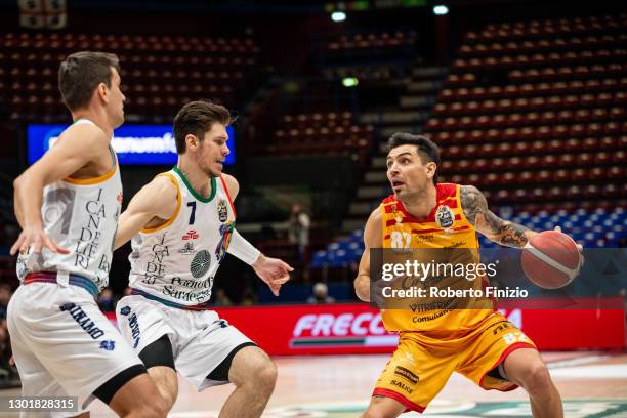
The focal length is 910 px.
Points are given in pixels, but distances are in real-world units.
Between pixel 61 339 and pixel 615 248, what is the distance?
11499 mm

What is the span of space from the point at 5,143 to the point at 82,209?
14751mm

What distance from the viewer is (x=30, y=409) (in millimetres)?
3777

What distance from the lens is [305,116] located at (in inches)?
845

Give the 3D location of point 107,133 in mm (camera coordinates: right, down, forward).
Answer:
(-860, -314, 3797)

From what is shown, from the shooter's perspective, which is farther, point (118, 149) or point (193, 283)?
point (118, 149)

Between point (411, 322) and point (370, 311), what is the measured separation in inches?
335

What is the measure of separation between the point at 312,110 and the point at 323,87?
29.1 inches

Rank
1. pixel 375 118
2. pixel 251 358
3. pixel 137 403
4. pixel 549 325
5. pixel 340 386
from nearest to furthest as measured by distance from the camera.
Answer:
pixel 137 403 < pixel 251 358 < pixel 340 386 < pixel 549 325 < pixel 375 118

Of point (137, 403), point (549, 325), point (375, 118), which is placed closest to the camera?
point (137, 403)

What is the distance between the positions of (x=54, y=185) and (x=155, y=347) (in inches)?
50.6

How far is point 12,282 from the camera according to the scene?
1623 cm

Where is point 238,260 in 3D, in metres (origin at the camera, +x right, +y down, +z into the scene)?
(-1.48, 1.02, 17.97)

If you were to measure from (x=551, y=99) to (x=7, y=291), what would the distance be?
41.8 ft

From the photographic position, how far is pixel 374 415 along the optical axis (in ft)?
15.0

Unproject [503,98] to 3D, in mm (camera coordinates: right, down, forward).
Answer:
(4330, -2509, 20766)

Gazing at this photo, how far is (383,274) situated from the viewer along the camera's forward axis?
517cm

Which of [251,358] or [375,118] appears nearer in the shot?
[251,358]

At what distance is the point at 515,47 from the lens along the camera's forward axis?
854 inches

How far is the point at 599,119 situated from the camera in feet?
63.5

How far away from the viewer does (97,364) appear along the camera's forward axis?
11.8 ft

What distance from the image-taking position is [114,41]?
2206 cm

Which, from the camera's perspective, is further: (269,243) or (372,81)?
(372,81)
